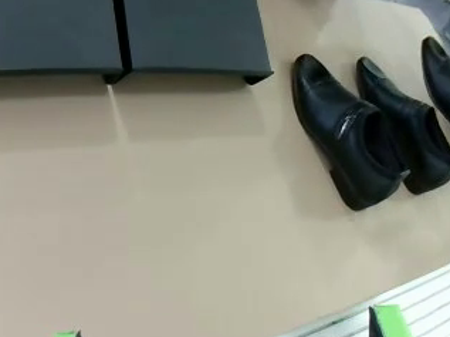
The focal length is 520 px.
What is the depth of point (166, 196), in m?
0.614
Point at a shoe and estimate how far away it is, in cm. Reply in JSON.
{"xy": [347, 127], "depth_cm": 72.4}
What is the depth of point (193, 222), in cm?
61.9
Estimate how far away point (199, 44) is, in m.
0.649
